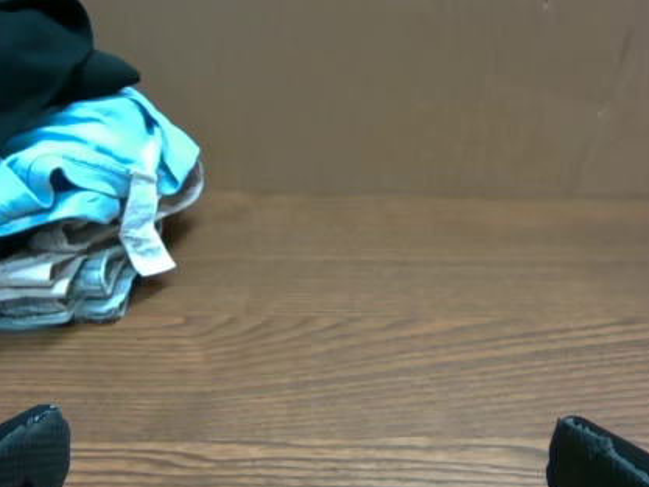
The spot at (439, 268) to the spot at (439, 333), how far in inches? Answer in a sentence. It's about 3.9 inches.
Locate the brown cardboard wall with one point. (467, 77)
